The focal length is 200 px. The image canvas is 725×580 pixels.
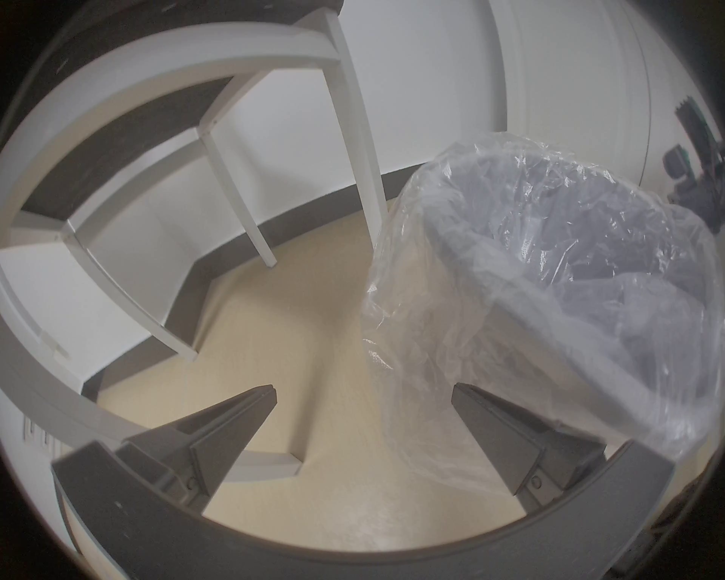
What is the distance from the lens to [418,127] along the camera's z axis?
0.53 m

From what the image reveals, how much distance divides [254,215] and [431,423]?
2.175 feet

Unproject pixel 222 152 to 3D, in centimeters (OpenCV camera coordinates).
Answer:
(-37.7, -37.4, 39.0)

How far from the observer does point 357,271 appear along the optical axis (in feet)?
1.45

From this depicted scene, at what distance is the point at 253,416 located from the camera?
71mm

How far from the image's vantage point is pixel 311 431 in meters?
0.24

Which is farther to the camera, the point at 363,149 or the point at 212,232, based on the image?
the point at 212,232

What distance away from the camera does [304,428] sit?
9.54 inches

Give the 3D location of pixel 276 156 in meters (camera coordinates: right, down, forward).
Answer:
(-0.239, -0.379, 0.457)

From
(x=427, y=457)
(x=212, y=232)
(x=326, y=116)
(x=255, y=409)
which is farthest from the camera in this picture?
(x=212, y=232)

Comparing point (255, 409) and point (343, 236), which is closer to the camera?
point (255, 409)

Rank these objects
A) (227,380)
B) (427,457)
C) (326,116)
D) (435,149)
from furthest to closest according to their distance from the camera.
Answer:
(435,149), (326,116), (227,380), (427,457)

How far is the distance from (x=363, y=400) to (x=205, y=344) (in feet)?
1.36

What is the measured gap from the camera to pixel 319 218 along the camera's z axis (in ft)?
2.03

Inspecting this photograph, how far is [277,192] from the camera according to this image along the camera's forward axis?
1.708 ft

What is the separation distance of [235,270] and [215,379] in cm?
38.6

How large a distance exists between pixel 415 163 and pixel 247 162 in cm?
54.5

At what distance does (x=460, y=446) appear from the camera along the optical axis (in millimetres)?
185

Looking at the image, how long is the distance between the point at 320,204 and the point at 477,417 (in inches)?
25.51

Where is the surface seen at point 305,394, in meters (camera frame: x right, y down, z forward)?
(-0.088, 0.159, 0.278)

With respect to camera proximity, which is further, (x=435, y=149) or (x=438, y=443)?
(x=435, y=149)

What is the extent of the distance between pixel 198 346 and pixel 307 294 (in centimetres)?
32.6

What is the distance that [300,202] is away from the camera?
566mm
